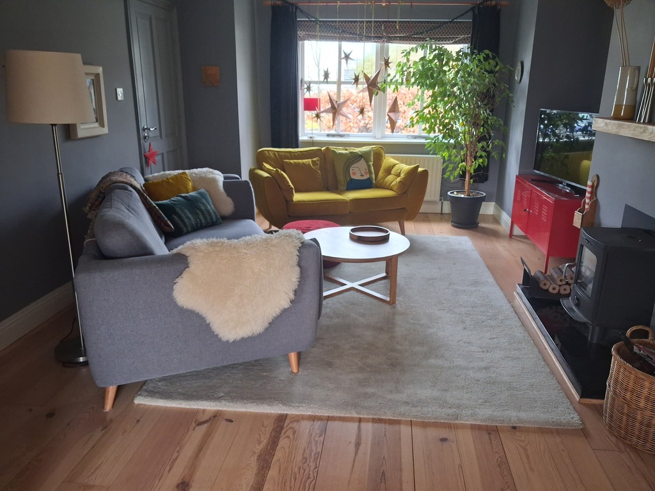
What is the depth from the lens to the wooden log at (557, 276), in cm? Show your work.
Edge pixels: (551, 267), (561, 285)
True size across the line of sight ~ 14.0 cm
Size in pixels = sqrt((561 - 551)**2 + (285 - 267)**2) = 21 px
Focal length ~ 510 px
Depth = focal length * true size / size in pixels = 510 * 14.0 / 21 = 340.0 cm
